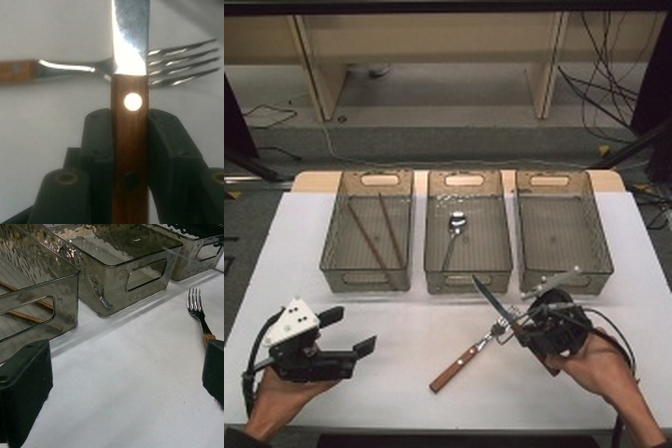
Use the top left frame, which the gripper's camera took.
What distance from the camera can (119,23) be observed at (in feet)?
0.300

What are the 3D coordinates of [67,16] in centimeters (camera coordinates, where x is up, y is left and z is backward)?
(6.3, 2.9, -18.7)

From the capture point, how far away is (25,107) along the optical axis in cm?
17.6

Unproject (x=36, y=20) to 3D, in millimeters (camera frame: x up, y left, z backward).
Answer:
(61, 50, -188)

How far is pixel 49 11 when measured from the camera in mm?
189

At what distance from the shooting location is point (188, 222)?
0.072m

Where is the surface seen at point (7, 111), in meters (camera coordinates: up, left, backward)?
(0.000, 0.065, -0.176)

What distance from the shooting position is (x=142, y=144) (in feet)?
0.292

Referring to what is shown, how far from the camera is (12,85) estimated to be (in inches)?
7.05

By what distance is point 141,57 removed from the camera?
0.301 ft

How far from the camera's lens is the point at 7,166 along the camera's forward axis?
0.554ft

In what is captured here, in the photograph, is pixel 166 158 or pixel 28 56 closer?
pixel 166 158

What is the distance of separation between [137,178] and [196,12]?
0.134 metres

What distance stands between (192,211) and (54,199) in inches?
1.35

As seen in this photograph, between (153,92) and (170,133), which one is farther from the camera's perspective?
(153,92)

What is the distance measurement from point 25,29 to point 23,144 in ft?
0.248

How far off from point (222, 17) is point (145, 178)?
13.5 cm

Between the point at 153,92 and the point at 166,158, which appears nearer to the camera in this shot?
the point at 166,158

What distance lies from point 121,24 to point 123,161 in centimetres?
4.3

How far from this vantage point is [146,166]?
89 mm

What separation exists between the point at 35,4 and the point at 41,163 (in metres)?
0.106
